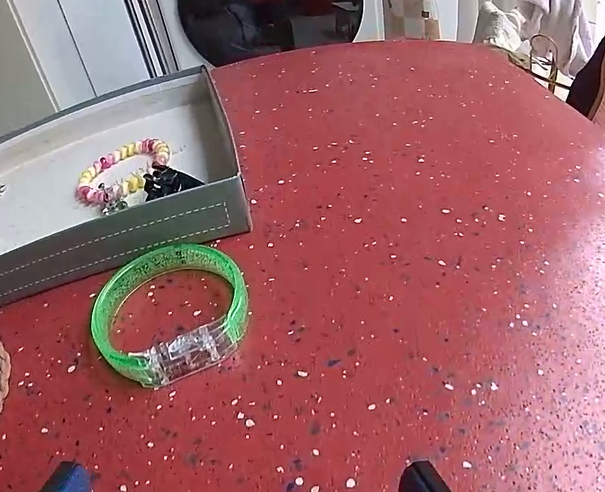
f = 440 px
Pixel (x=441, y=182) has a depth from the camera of 25.9 cm.
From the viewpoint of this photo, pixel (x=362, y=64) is 41.7 cm away.
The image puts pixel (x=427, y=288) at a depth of 19.7 cm.
